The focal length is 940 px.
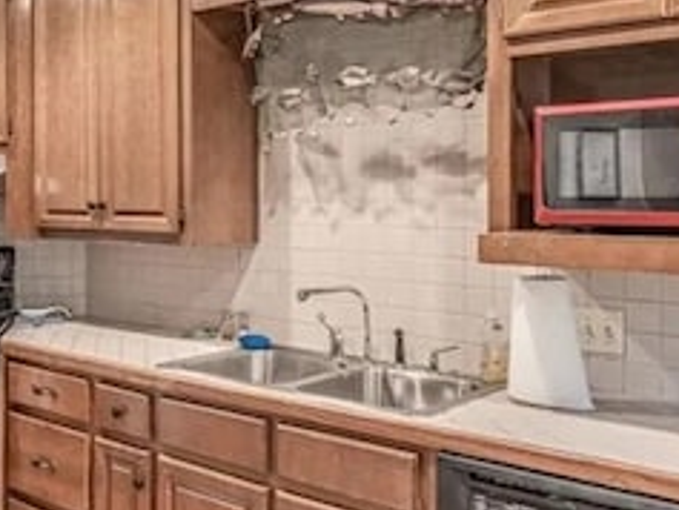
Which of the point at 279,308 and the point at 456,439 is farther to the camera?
the point at 279,308

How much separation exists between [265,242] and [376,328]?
1.64ft

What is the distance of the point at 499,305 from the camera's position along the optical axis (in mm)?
2715

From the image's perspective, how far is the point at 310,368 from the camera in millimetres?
2975

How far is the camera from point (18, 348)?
2.95 metres

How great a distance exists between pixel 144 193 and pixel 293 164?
493 mm

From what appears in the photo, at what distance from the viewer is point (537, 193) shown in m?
2.17

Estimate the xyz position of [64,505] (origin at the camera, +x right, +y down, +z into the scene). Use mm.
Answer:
(-854, 787, 2835)

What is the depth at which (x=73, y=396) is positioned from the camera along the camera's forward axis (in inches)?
110

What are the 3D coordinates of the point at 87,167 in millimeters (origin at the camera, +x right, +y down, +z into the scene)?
(-847, -296, 3087)

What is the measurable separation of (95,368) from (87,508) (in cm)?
44

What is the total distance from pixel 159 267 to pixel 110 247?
293 millimetres

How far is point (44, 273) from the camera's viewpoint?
369cm

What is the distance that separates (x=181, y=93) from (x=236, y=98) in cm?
21

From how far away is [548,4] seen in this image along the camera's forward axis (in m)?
2.17

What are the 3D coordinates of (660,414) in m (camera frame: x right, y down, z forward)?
(0.68, 0.35, 2.31)

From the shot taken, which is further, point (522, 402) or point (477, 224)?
point (477, 224)

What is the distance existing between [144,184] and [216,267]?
1.58ft

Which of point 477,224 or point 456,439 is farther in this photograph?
point 477,224

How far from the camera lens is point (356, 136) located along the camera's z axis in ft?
9.69

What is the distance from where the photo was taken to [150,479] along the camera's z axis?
2.61 metres
